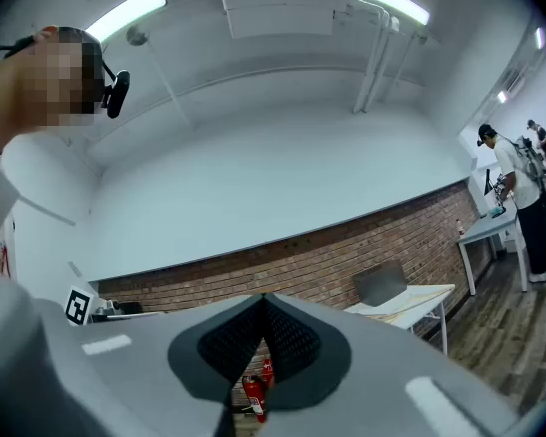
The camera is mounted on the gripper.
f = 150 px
| farther from viewpoint the container seen at column 383, row 281 vs the point at column 387, row 226 | point at column 387, row 226 |
| the point at column 364, row 109 z distance from camera (m) | 1.7 |
| depth to the point at column 153, row 118 (m) | 1.3 |
